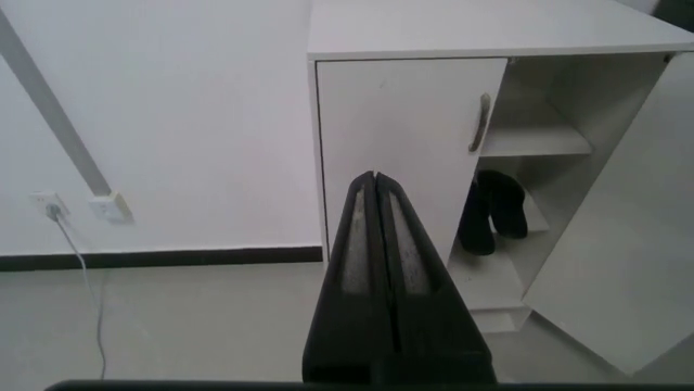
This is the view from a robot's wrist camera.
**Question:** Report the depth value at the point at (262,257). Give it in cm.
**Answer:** 103.9

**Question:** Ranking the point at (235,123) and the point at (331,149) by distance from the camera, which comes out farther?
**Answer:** point at (235,123)

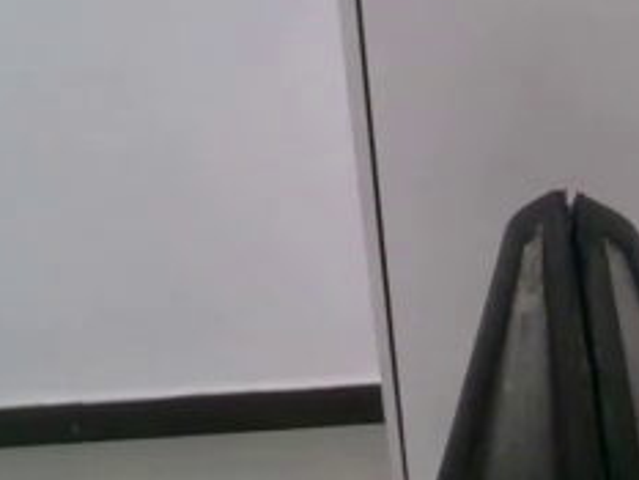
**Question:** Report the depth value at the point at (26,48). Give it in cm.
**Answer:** 76.8

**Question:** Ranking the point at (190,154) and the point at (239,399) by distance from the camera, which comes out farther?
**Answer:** point at (239,399)

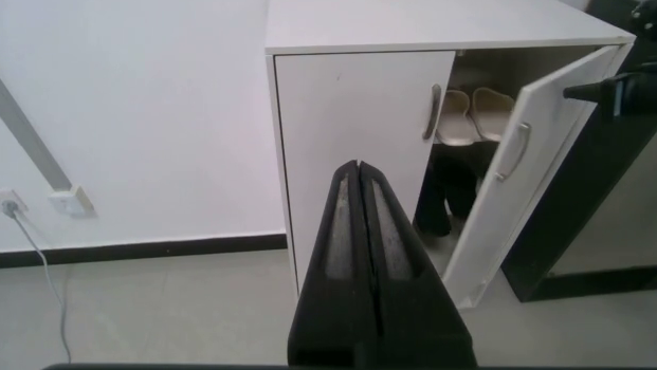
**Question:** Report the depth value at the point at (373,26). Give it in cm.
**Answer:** 43.0

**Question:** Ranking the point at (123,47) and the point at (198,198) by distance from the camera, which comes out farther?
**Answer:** point at (198,198)

